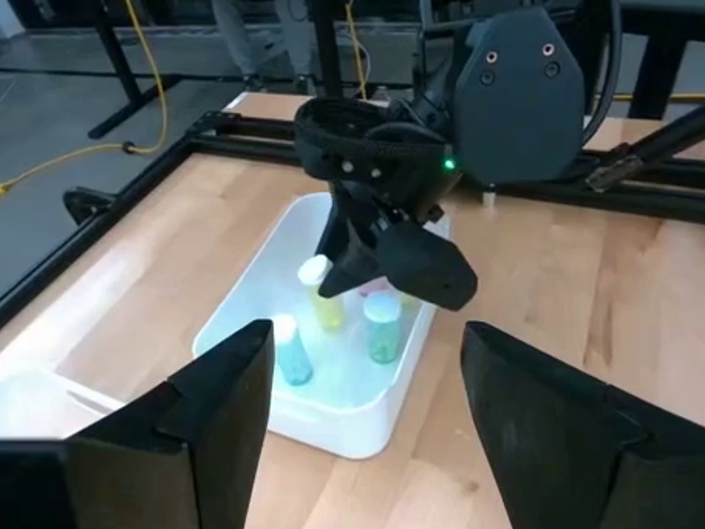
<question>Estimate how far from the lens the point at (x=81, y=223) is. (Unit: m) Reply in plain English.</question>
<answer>Around 0.62 m.</answer>
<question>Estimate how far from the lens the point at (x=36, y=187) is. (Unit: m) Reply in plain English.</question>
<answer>Around 2.49 m.</answer>
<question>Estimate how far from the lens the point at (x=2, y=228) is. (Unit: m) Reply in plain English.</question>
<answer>Around 2.24 m.</answer>
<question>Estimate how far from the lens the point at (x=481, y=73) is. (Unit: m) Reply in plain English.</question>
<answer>Around 0.24 m.</answer>
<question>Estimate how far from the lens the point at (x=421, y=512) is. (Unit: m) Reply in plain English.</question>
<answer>Around 0.33 m.</answer>
